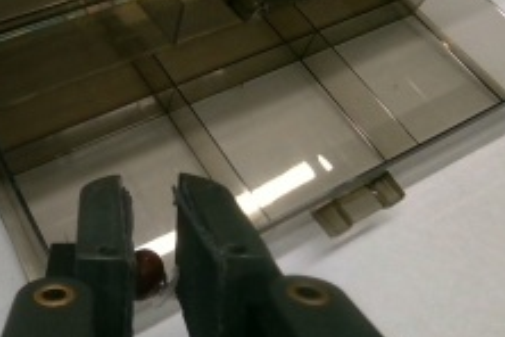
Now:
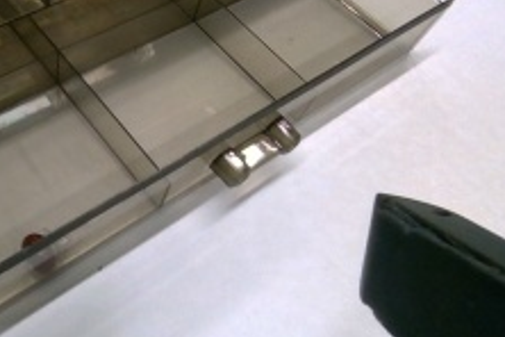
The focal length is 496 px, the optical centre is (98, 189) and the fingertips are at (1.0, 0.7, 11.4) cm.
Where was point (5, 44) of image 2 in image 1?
[125, 76]
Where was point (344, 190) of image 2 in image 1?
[438, 248]
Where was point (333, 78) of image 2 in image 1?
[444, 140]
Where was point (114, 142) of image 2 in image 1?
[220, 177]
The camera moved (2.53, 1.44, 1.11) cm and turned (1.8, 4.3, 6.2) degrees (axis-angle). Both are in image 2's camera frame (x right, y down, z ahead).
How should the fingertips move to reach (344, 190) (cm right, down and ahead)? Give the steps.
In image 1: (438, 248)
Lens distortion: small
With the camera's turn undone = (438, 248) rotated by (-1.8, -4.3, -6.2) degrees = (392, 227)
Disparity in x = 392 - 344 = 48 px
Pixels from centre = 392 - 98 = 294 px
Depth = (focal length * move right - pixels from centre * move ahead) / disparity = (496 * 2.53 - 294 * 1.11) / 48 = (1254.88 - 326.34) / 48 = 928.54 / 48 = 19.3 cm
Right of the camera = (x - centre x) * depth / focal length = (344 - 98) * 19.3 / 496 = 9.6 cm
Down from the camera = (y - centre y) * depth / focal length = (190 - 189) * 19.3 / 496 = 0.0 cm
From the fingertips = (right, down, depth) - fingertips = (9.6, 0.0, 19.3) - (1.0, 0.7, 11.4) = (8.6, -0.7, 7.9) cm
Between the fingers? no
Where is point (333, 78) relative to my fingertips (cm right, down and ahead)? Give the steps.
In image 1: (444, 140)
Lens distortion: small
With the camera's turn undone = (444, 140) rotated by (-1.8, -4.3, -6.2) degrees = (384, 124)
Disparity in x = 384 - 333 = 51 px
Pixels from centre = 384 - 98 = 286 px
Depth = (focal length * move right - pixels from centre * move ahead) / disparity = (496 * 2.53 - 286 * 1.11) / 51 = (1254.88 - 317.46) / 51 = 937.42 / 51 = 18.4 cm
Right of the camera = (x - centre x) * depth / focal length = (333 - 98) * 18.4 / 496 = 8.7 cm
Down from the camera = (y - centre y) * depth / focal length = (78 - 189) * 18.4 / 496 = -4.1 cm
From the fingertips = (right, down, depth) - fingertips = (8.7, -4.1, 18.4) - (1.0, 0.7, 11.4) = (7.7, -4.8, 7.0) cm
Between the fingers? no
